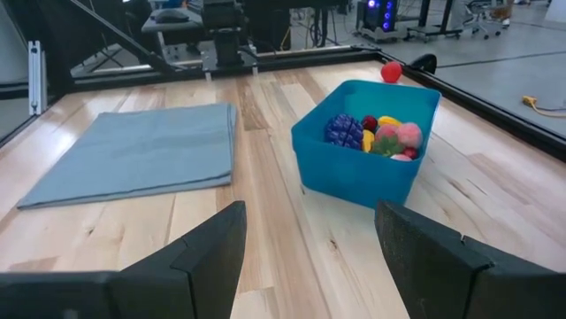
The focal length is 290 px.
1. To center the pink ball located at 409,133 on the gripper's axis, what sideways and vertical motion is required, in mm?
The in-plane displacement from the gripper axis to the pink ball located at 409,133 amounts to 135 mm to the right and 31 mm down.
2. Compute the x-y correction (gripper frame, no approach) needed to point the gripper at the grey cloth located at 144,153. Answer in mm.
Move 200 mm to the left and 72 mm down.
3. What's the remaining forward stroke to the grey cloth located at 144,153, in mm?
Estimated 270 mm.
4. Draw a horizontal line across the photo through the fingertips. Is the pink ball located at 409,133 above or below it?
The pink ball located at 409,133 appears above the fingertips in the photo.
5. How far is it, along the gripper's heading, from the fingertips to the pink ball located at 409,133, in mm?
225 mm more.
